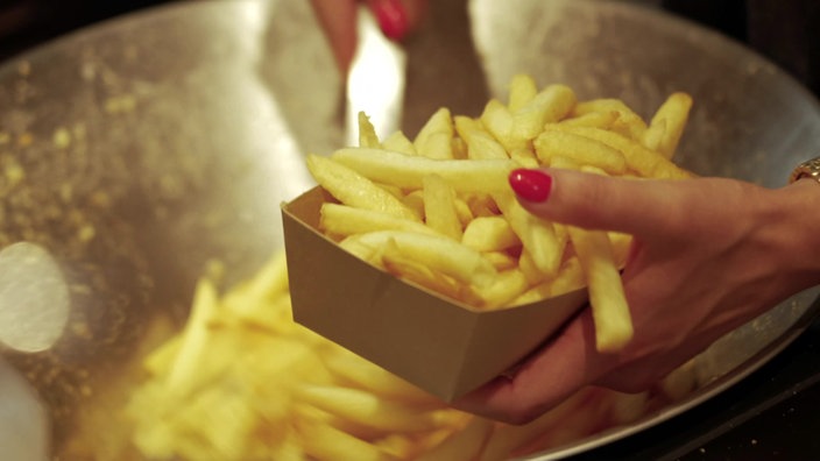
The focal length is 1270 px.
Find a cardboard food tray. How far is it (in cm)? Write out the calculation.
Pixel: (405, 313)
Opposite edges: (289, 267), (522, 357)
Apparent size = sqrt((522 - 289)**2 + (357 - 267)**2) = 250 px
True size ~ 8.6 cm
Depth = focal length * true size / apparent size = 1270 * 8.6 / 250 = 43.7 cm
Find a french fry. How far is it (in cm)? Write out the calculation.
Pixel: (426, 167)
Opposite edges: (331, 157), (506, 178)
Apparent size = sqrt((506 - 331)**2 + (178 - 157)**2) = 176 px
True size ~ 6.2 cm
Depth = focal length * true size / apparent size = 1270 * 6.2 / 176 = 44.7 cm
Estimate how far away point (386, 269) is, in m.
0.422
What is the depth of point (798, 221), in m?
0.455
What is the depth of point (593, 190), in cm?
39.9
